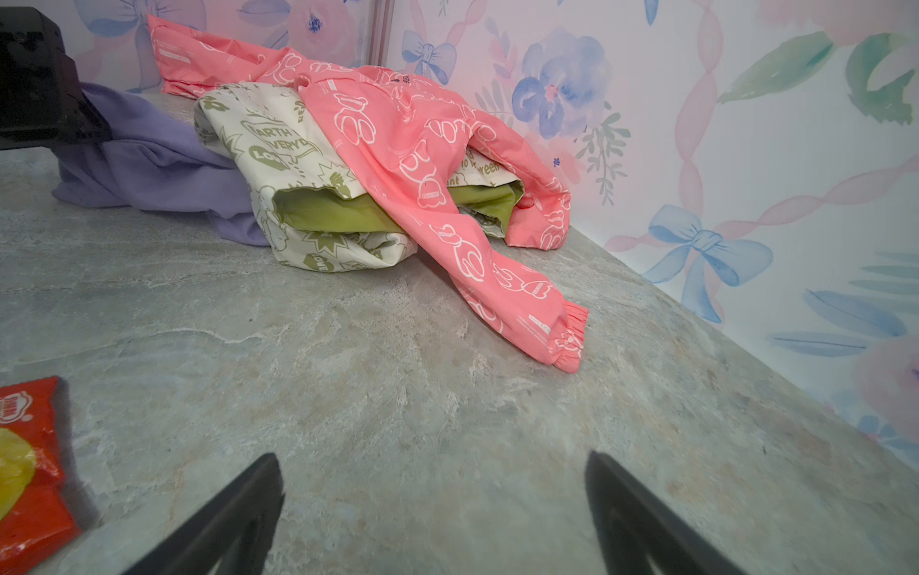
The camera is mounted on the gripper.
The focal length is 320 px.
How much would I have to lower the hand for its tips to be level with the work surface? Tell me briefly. The fingertips are 13.4 cm off the work surface.
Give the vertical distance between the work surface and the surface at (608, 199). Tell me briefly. The surface at (608, 199) is 5.2 cm above the work surface.
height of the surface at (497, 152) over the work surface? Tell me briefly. Relative to the work surface, the height of the surface at (497, 152) is 9.4 cm.
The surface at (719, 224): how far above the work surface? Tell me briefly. Measured up from the work surface, the surface at (719, 224) is at 9.9 cm.
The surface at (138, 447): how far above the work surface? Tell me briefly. Relative to the work surface, the height of the surface at (138, 447) is 0.0 cm.
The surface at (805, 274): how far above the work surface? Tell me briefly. Relative to the work surface, the height of the surface at (805, 274) is 9.9 cm.
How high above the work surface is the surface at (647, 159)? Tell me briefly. Relative to the work surface, the height of the surface at (647, 159) is 12.2 cm.
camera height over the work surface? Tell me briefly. The lens's height over the work surface is 23.2 cm.
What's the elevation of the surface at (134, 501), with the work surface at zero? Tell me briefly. The surface at (134, 501) is 0.0 cm above the work surface.
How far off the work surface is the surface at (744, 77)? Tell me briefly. Relative to the work surface, the height of the surface at (744, 77) is 23.5 cm.
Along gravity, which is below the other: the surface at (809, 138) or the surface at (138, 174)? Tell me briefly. The one that's lower is the surface at (138, 174).
